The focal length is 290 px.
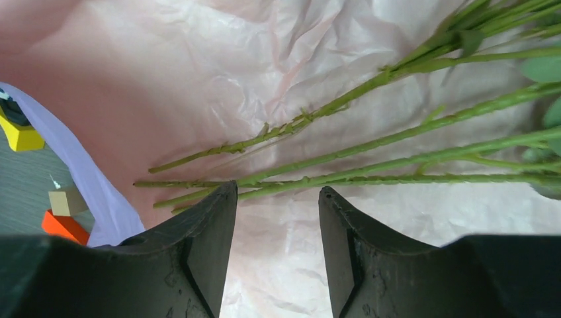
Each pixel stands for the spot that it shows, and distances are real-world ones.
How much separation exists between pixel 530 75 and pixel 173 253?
16.1cm

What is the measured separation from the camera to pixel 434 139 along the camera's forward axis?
167 mm

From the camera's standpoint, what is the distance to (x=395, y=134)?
17.4 cm

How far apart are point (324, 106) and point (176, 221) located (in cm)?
12.5

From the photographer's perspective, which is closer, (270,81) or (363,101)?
(363,101)

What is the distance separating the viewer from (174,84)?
217 mm

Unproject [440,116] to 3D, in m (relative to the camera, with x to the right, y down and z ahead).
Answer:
(0.092, -0.025, 0.165)

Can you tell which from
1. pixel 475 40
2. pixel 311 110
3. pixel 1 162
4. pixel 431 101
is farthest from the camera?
pixel 1 162

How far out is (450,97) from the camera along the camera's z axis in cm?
16.2

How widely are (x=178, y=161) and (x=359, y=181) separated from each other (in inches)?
5.72

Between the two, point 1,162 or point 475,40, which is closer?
point 475,40

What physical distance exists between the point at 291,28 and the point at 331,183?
10.2 centimetres

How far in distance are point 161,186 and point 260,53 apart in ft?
0.460

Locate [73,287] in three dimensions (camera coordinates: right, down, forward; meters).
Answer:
(-0.027, 0.016, 0.037)

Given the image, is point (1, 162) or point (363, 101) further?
point (1, 162)

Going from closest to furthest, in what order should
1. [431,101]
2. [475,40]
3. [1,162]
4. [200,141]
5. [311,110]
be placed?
[475,40] < [431,101] < [311,110] < [200,141] < [1,162]

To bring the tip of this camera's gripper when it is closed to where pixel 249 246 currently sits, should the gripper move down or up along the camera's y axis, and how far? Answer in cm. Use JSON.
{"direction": "down", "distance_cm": 5.2}

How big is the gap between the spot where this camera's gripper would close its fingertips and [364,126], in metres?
0.075

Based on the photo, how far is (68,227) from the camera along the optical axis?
0.293m

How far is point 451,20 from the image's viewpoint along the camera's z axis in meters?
0.140

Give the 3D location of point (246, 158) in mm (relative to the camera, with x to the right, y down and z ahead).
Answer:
(-27, -1, 217)

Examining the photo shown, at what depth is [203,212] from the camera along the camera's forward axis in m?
0.102

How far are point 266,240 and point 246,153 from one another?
0.228ft

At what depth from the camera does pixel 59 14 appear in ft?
0.541

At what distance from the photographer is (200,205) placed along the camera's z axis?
11.3 cm

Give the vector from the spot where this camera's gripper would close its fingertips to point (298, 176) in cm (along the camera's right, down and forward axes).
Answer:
(1.5, -0.5, 5.5)

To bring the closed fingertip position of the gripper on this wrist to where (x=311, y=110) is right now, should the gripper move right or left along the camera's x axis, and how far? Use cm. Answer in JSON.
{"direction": "right", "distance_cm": 2.3}
